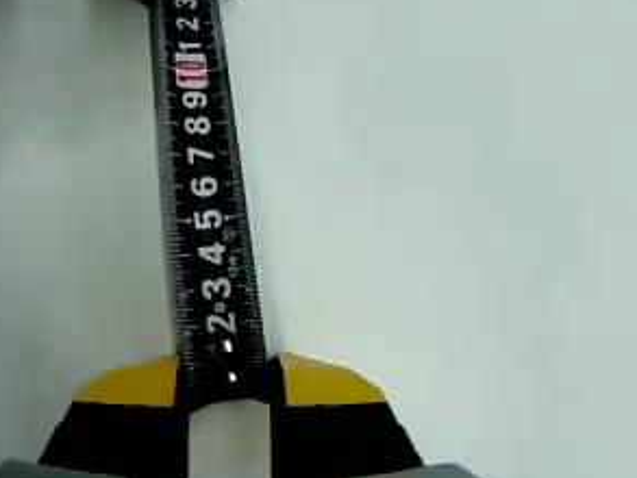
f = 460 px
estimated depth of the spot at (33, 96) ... 13 centimeters.
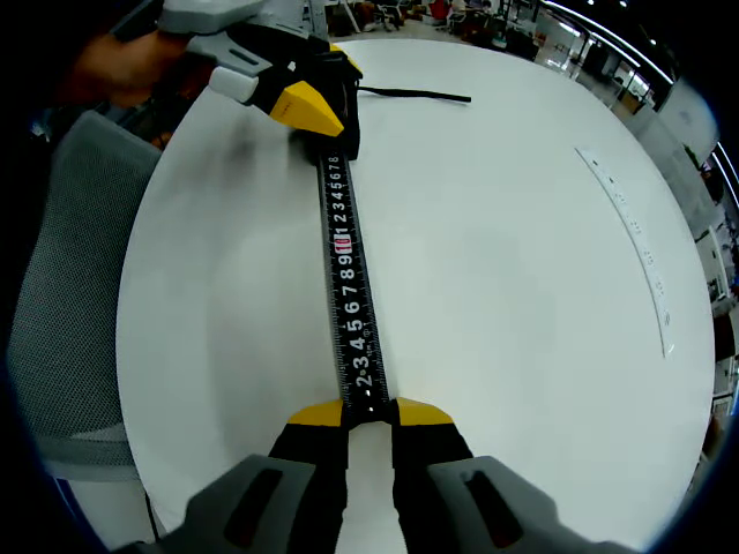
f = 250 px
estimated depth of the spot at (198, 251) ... 16 centimeters.
